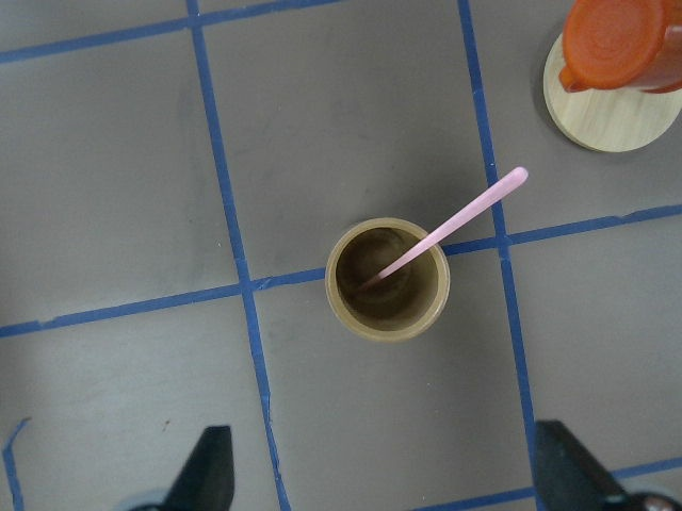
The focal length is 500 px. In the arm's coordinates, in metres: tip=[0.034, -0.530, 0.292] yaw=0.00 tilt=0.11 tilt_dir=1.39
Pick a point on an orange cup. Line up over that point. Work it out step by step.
Orange cup: pixel (621, 43)
Spot straight below the gripper: (351, 318)
Offset right in the image ≈ 0.158 m
Offset up in the image ≈ 0.180 m
Image right, in the arm's axes = (cos(yaw), sin(yaw)) = (cos(0.00), sin(0.00)) = (1.000, 0.000)
Image up, in the arm's axes = (-sin(yaw), cos(yaw)) = (0.000, 1.000)
Move = offset right · image right + offset up · image up = 0.158 · (1.000, 0.000) + 0.180 · (0.000, 1.000) = (0.158, 0.180) m
Goal = tip + move = (0.034, -0.530) + (0.158, 0.180) = (0.192, -0.350) m
Length of the move = √(0.158² + 0.180²) = 0.240 m
Lined up before moving (within 0.02 m)? 0.240 ≥ 0.02, so no
